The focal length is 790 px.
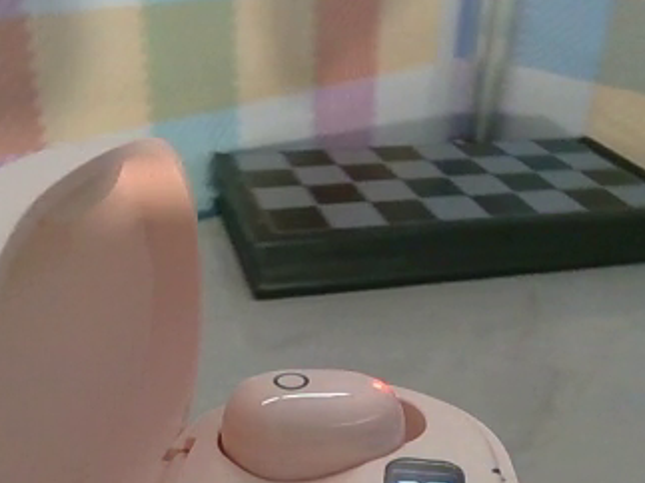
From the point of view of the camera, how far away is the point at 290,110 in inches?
28.20

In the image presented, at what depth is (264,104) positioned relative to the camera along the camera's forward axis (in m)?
0.692

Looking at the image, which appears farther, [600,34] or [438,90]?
[438,90]

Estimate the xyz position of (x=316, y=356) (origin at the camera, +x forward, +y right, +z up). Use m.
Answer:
(0.470, -0.004, -0.070)

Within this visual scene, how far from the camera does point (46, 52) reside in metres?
0.538

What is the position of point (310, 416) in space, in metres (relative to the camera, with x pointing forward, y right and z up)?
(0.082, -0.001, -0.019)

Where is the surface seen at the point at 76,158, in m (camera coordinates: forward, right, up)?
(0.069, -0.022, 0.007)

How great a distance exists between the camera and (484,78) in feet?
2.921

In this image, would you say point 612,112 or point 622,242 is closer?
point 622,242

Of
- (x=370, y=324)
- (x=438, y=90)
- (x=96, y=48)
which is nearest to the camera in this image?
(x=370, y=324)

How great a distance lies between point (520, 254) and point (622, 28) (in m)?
0.342

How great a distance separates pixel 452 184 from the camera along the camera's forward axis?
24.61 inches

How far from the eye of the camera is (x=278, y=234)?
52.7 cm

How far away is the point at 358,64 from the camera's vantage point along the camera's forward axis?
2.501 feet

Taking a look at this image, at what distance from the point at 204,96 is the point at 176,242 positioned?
0.565 m

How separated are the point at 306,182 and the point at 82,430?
1.764ft

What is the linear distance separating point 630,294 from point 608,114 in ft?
1.046

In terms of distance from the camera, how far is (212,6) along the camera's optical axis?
0.623 metres

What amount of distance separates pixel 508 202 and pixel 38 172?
1.835ft

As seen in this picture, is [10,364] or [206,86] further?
[206,86]

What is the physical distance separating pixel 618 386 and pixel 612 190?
0.735ft

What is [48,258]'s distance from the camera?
7.5cm

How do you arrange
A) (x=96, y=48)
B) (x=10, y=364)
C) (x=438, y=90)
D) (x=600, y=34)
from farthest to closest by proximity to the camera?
(x=438, y=90)
(x=600, y=34)
(x=96, y=48)
(x=10, y=364)
